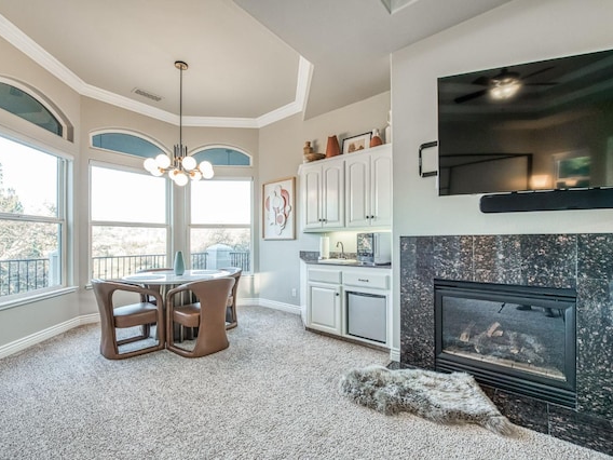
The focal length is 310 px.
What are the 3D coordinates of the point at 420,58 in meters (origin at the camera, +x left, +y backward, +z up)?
(-1.00, -2.71, 1.50)

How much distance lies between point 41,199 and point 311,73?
346cm

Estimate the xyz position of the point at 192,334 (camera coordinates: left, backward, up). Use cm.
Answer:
(130, -350, -119)

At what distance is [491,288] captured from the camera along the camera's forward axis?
2371mm

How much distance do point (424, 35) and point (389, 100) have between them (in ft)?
3.55

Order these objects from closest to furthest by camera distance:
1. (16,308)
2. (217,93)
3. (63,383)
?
(63,383) → (16,308) → (217,93)

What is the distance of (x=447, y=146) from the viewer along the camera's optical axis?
2420mm

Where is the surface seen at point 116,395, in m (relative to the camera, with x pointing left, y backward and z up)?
(1.40, -2.24, -1.22)

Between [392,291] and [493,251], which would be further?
[392,291]

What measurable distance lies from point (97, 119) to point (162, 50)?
1.72 metres

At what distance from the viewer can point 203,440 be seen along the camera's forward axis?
5.78 ft

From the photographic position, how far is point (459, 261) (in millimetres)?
2498

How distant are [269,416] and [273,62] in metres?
3.50

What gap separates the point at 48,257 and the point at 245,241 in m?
2.63

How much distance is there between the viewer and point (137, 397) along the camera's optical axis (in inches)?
87.1

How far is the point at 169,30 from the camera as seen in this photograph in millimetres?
2935

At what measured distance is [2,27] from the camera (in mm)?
2889

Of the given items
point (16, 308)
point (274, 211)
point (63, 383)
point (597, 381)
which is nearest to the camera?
point (597, 381)

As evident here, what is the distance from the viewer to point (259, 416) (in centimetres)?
199

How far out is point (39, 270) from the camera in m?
3.55

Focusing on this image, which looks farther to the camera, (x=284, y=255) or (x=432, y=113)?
(x=284, y=255)

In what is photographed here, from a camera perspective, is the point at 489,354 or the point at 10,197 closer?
the point at 489,354

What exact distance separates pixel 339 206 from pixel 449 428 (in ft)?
8.07
